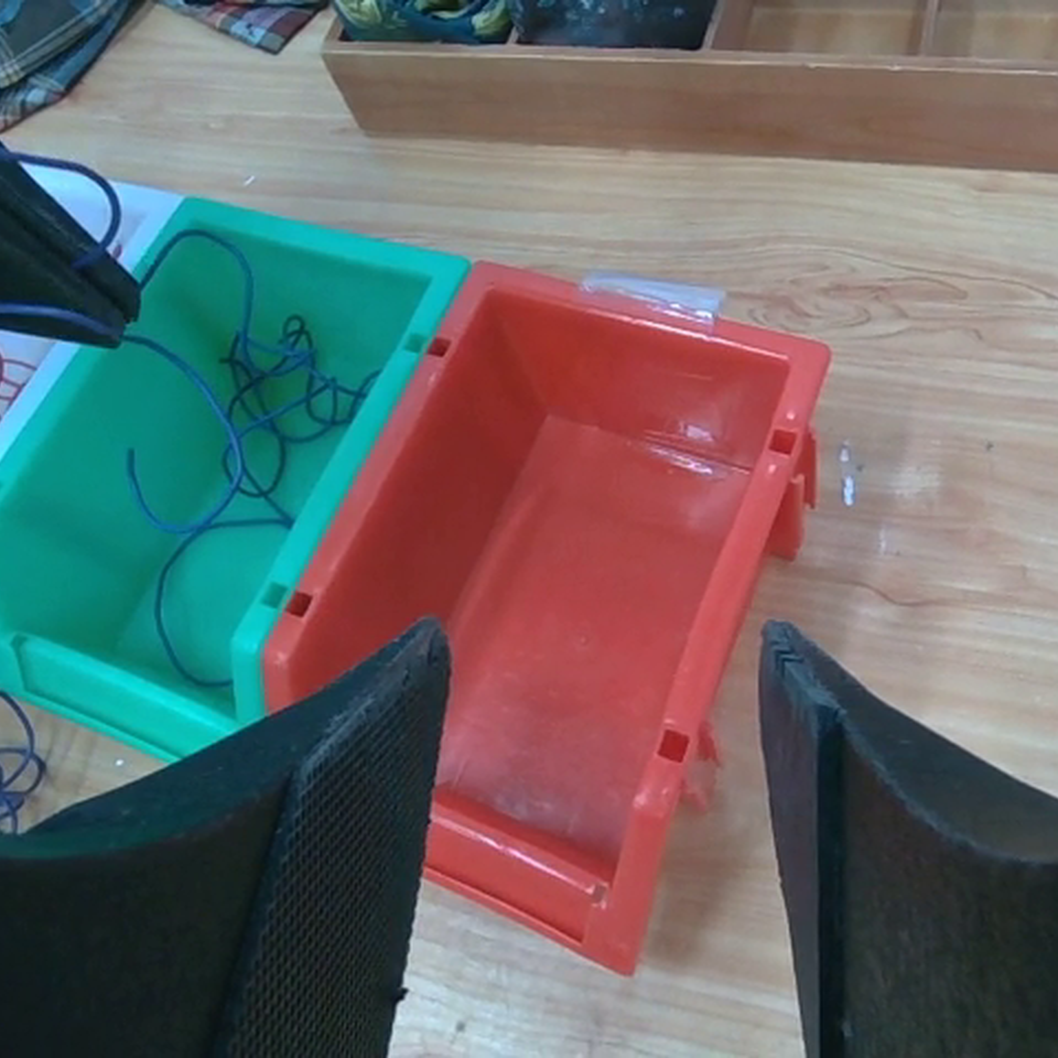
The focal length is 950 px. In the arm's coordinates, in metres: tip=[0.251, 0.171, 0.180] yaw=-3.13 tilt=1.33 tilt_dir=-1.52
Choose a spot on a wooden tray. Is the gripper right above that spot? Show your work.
Wooden tray: pixel (929, 82)
Spot straight below the gripper: (682, 772)
Offset right in the image ≈ 0.096 m
Offset up in the image ≈ 0.260 m
Image right, in the arm's axes = (cos(yaw), sin(yaw)) = (cos(-3.13), sin(-3.13)) = (-1.000, -0.012)
Image up, in the arm's axes = (-sin(yaw), cos(yaw)) = (0.012, -1.000)
Move = offset right × image right + offset up × image up = 0.096 × (-1.000, -0.012) + 0.260 × (0.012, -1.000) = (-0.093, -0.261) m
Goal = tip + move = (0.251, 0.171) + (-0.093, -0.261) = (0.158, -0.090) m
Length of the move = √((-0.093)² + (-0.261)²) = 0.277 m
Lined up (within 0.02 m)? 0.277 ≥ 0.02, so no
